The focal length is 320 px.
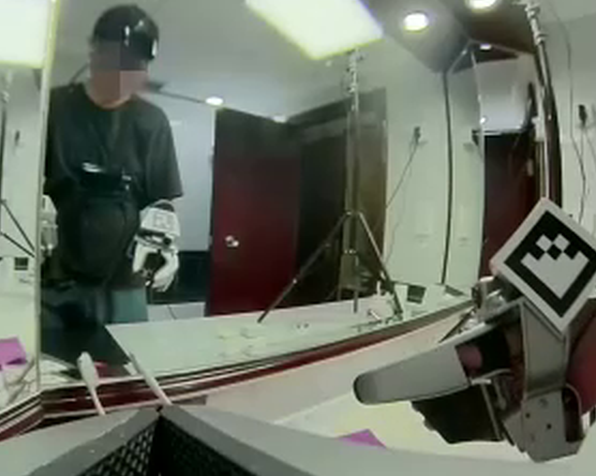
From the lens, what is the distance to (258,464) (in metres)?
0.068

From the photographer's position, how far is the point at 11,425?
21.4cm

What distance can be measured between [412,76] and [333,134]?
2.289 feet

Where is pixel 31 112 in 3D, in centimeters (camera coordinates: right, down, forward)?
(-131.9, -69.9, 122.0)

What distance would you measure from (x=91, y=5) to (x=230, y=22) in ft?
2.262

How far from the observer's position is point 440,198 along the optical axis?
174.2 centimetres

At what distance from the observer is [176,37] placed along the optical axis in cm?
150.3

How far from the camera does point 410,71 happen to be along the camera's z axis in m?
1.833

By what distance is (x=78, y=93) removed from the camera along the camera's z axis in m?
0.768

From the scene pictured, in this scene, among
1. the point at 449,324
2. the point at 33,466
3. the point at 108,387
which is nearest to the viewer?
the point at 33,466

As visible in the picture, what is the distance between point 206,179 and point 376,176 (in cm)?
102.4

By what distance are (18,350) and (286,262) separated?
6.481 feet

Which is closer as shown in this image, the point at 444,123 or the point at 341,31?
the point at 341,31

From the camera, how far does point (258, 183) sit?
2223 millimetres

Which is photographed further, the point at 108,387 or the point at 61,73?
the point at 61,73

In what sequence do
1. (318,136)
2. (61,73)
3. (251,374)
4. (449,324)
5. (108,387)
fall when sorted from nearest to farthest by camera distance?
(108,387) < (251,374) < (449,324) < (61,73) < (318,136)

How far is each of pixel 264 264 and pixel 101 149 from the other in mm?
1580

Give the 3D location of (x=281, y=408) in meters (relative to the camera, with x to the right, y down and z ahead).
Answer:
(-0.012, 0.302, 0.558)

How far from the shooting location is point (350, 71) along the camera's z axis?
1.208 meters

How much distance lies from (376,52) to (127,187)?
5.744 ft

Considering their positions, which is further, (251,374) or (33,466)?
(251,374)

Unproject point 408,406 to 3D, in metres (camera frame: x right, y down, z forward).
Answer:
(0.251, 0.343, 0.683)

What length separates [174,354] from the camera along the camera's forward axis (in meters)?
0.768
